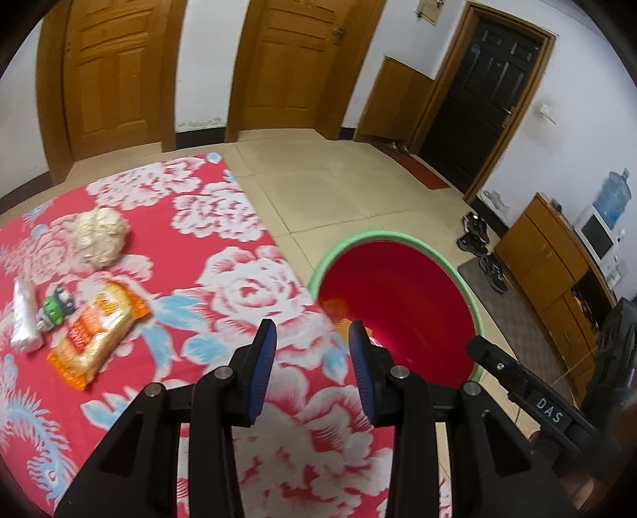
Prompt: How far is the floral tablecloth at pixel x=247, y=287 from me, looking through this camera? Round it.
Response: about 0.20 metres

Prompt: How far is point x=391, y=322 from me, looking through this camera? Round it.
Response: about 0.44 metres

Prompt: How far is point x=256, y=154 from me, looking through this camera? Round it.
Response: about 1.45 metres

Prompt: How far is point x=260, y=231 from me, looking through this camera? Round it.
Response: about 0.25 metres

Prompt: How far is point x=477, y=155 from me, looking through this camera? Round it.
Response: about 1.78 metres

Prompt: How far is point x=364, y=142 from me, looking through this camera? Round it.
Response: about 2.10 metres

